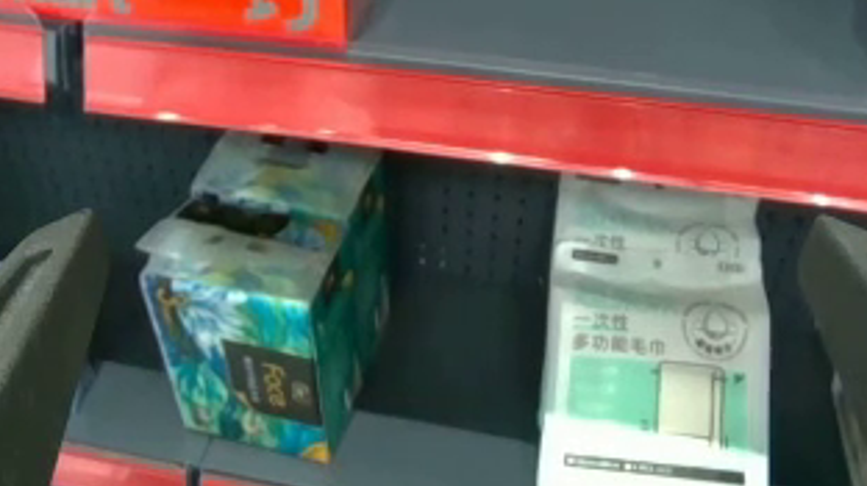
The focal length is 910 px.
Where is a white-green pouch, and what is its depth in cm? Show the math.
Location: (654, 390)
Opposite edges: (547, 358), (766, 373)
Size in the image = √((766 − 547)² + (373 − 358)²) = 220 px
True size ≈ 16.4 cm
Depth = focal length × true size / size in the image = 910 × 16.4 / 220 = 67.8 cm
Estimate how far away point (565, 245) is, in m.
0.73
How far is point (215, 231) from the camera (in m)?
0.63
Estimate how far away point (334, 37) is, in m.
0.45
